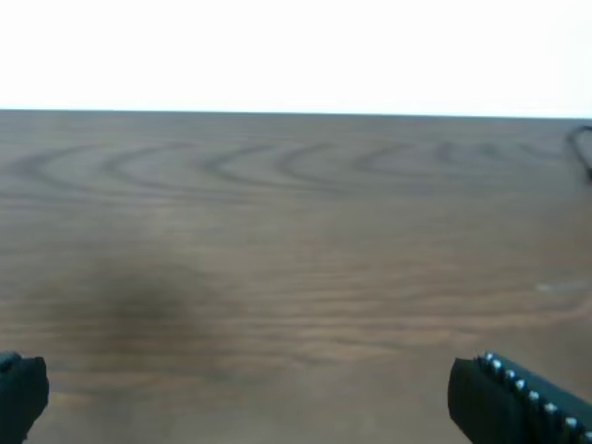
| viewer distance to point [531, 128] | 78.0 centimeters |
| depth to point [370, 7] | 54.6 centimeters |
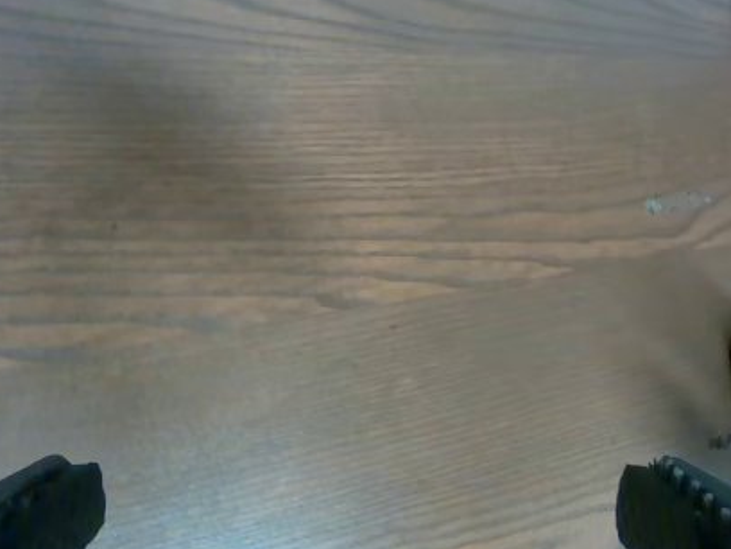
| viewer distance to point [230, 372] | 34.0 centimeters |
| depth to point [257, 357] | 34.8 centimeters |
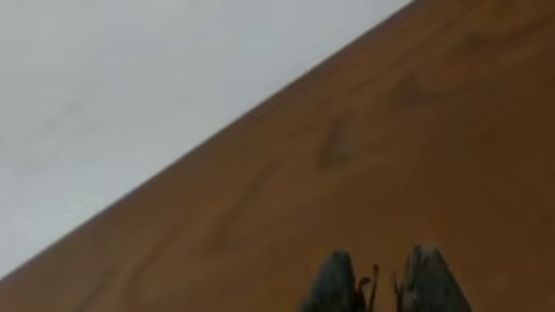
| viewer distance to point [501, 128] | 56.7 centimeters |
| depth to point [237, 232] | 68.6 centimeters |
